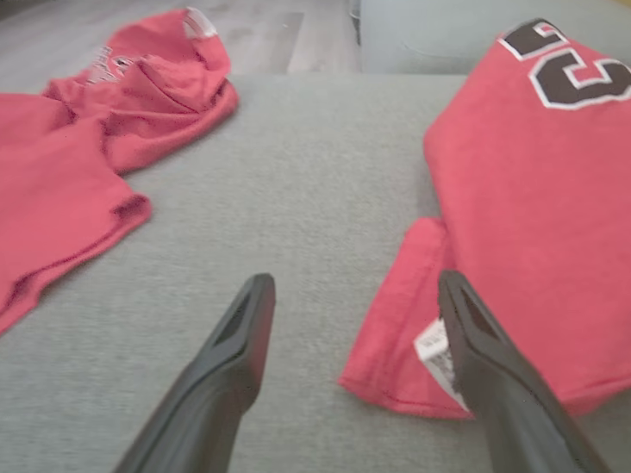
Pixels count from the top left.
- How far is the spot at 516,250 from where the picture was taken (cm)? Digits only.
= 17.2
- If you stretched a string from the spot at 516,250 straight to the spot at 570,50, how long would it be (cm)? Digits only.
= 13.1
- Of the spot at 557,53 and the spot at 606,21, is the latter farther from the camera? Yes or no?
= yes
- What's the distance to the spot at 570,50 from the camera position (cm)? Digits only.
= 21.9
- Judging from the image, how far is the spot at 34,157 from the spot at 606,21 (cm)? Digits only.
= 88.7
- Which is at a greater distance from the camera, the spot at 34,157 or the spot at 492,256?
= spot at 34,157
